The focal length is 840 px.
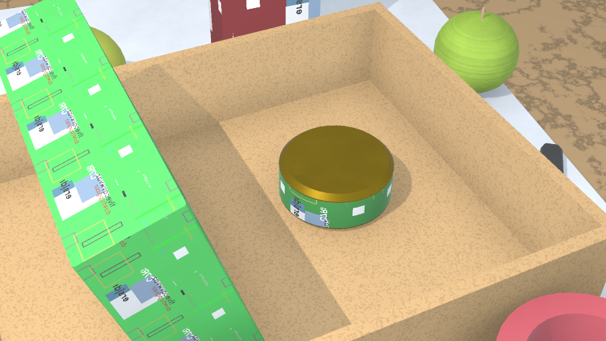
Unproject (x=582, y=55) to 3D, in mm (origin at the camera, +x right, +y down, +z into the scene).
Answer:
(628, -257, 1875)

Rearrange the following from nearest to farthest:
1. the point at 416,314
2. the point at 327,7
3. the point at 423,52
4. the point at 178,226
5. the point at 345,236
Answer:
the point at 178,226 < the point at 416,314 < the point at 345,236 < the point at 423,52 < the point at 327,7

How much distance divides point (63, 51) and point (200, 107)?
0.207 m

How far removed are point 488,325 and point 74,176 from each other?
0.259 m

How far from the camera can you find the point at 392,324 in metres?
0.454

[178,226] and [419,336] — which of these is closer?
[178,226]

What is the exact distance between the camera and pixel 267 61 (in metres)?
0.683

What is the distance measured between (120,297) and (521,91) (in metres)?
1.494

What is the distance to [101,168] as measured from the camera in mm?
411

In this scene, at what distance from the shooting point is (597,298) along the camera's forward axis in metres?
0.504

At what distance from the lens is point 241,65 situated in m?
0.673

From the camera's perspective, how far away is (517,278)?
485 millimetres

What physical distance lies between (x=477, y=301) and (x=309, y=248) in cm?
14.9

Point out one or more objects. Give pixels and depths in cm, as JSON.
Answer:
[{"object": "can", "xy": [335, 176], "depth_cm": 59.8}]

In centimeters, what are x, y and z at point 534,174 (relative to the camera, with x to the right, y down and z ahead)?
(15.6, 0.3, 56.1)

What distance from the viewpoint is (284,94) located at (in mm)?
713

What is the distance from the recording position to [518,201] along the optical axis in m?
0.588

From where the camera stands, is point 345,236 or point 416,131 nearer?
point 345,236
